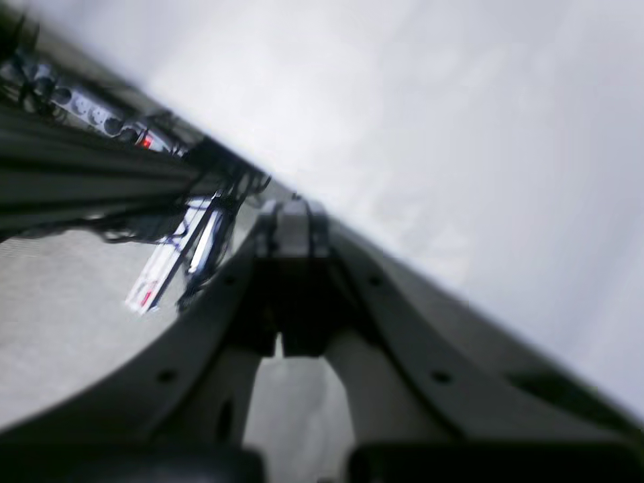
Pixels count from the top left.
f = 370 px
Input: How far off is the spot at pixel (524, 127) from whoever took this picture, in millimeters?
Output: ~250 millimeters.
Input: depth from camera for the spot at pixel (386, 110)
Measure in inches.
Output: ~9.3 inches.
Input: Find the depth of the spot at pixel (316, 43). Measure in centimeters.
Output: ~22.5 centimeters.
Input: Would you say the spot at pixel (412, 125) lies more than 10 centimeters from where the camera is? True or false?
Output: True.
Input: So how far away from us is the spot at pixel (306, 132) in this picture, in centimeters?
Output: ~23.1 centimeters.
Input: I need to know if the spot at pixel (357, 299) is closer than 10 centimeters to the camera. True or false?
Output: True.
